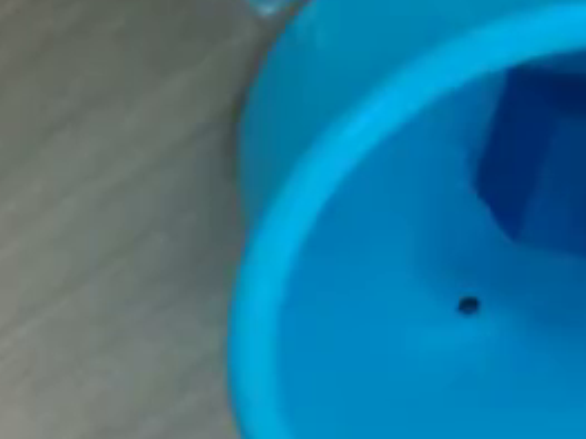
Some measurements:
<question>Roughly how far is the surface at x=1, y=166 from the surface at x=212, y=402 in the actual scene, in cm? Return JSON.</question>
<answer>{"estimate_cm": 6.8}</answer>
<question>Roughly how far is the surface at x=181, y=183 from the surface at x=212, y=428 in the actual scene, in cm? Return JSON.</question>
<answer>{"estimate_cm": 5.7}</answer>
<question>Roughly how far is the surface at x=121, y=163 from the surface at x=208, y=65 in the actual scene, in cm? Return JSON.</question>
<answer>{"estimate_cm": 2.5}</answer>
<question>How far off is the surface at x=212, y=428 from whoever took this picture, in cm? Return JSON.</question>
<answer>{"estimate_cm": 28.6}</answer>
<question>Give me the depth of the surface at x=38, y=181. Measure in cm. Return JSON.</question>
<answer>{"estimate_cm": 25.6}</answer>
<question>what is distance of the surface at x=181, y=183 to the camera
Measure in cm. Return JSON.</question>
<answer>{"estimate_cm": 26.0}</answer>
